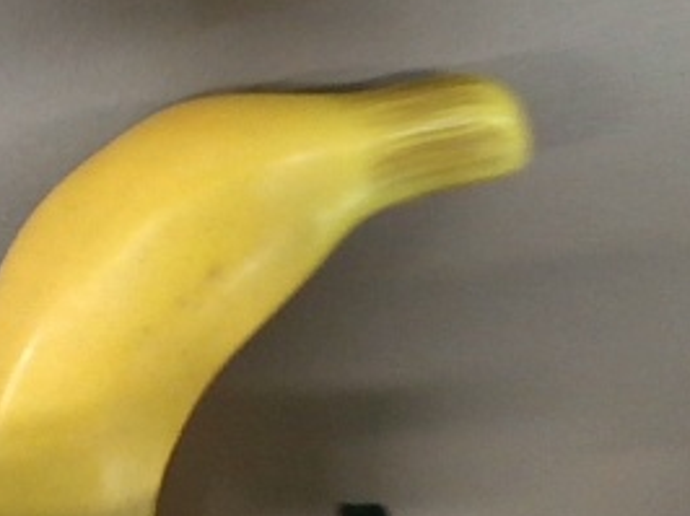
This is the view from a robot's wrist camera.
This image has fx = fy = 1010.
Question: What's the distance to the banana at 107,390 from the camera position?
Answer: around 148 millimeters

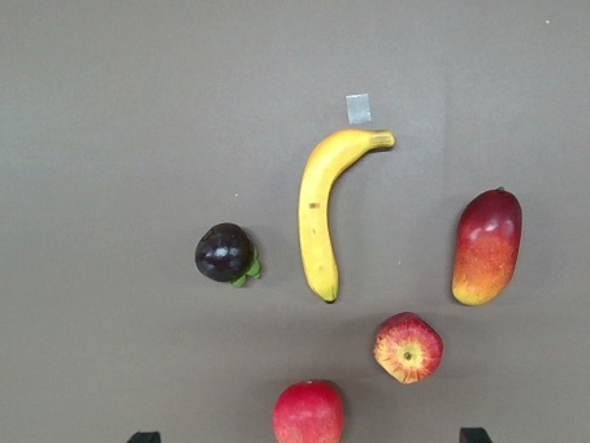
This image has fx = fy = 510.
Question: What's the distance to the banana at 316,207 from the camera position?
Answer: around 521 millimeters

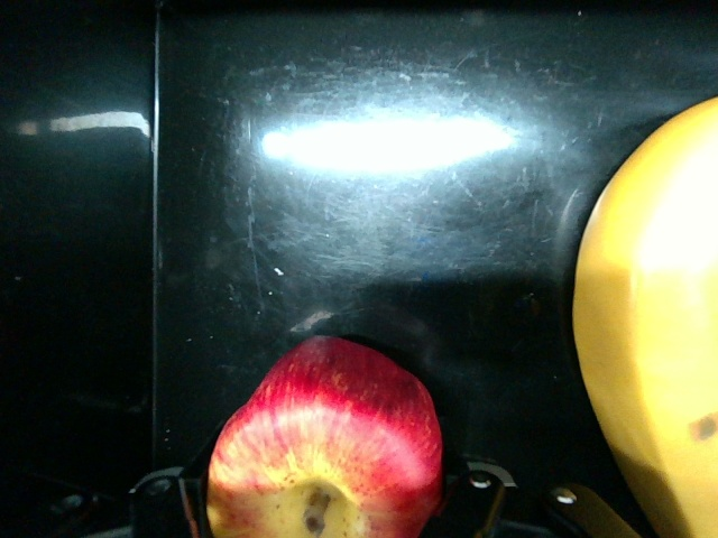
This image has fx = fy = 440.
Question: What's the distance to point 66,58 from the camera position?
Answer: around 134 millimeters

